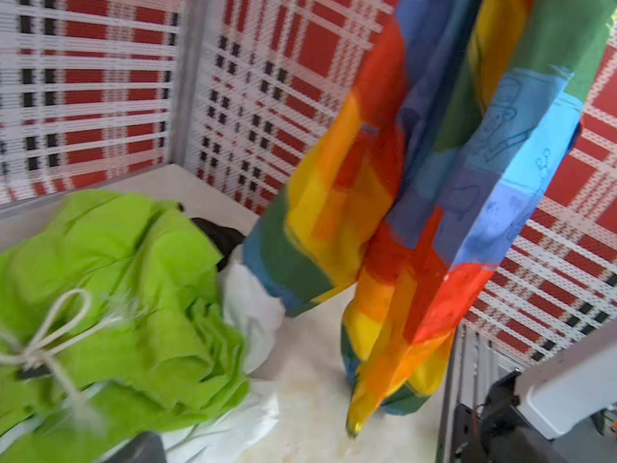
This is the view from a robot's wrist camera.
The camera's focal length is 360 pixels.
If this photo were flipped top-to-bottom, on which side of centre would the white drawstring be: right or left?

left

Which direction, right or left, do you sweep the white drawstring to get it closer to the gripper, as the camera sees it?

right

